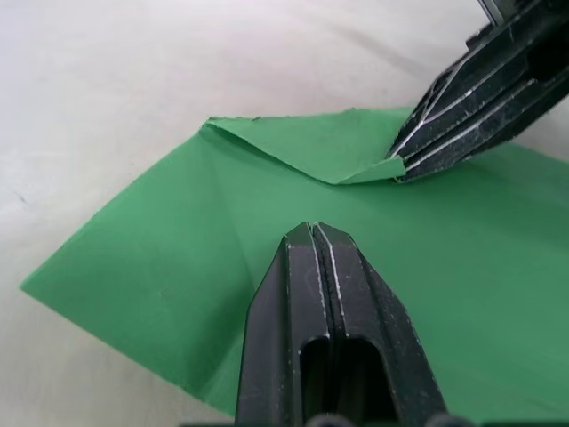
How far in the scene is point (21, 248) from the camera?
0.291 ft

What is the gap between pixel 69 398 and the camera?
0.242 ft

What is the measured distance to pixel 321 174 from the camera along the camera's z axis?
11.8 centimetres

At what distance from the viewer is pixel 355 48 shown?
182 mm

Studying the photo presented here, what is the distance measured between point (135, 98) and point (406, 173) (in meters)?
0.10

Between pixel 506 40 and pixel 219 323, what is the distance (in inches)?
4.48

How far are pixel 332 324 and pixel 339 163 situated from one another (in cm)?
7.3

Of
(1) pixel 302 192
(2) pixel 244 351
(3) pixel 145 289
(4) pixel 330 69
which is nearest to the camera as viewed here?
(2) pixel 244 351

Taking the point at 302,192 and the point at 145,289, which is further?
the point at 302,192

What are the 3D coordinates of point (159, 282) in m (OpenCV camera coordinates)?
(-0.030, 0.017, 0.084)

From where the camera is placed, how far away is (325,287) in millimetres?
66

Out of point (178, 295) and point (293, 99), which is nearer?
point (178, 295)

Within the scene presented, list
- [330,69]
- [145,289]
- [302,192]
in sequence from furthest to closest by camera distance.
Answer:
[330,69] → [302,192] → [145,289]

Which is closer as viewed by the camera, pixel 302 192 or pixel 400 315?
pixel 400 315

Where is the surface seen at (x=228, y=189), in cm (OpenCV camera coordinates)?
(-1.7, -0.7, 10.8)

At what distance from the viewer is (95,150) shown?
115 millimetres

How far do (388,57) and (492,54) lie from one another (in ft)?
0.28

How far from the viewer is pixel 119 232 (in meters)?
0.09

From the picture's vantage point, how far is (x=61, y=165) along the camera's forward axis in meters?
0.11

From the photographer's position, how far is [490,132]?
10.6 centimetres

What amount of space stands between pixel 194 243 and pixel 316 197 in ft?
0.14

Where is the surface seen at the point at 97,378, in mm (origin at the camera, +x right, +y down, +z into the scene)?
(-41, 36, 75)
